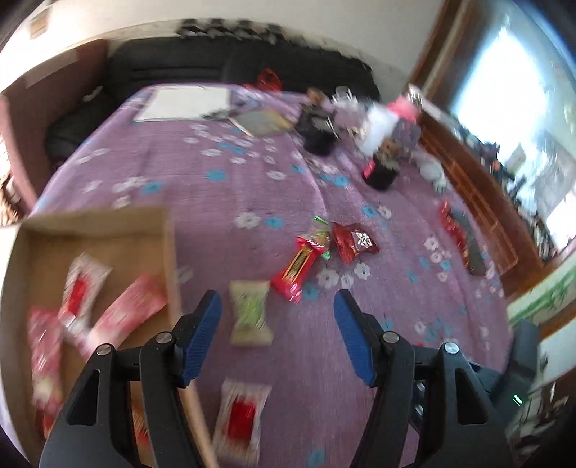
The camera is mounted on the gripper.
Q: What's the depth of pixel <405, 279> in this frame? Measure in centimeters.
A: 26.4 cm, roughly.
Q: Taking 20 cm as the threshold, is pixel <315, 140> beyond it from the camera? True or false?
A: true
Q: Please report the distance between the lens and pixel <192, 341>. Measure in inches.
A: Somewhere near 3.0 in.
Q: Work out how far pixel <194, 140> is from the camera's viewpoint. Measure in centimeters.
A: That's 32.9 cm.
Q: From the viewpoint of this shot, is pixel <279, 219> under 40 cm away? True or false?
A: true
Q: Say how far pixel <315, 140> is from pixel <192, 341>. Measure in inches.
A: I get 14.6 in.
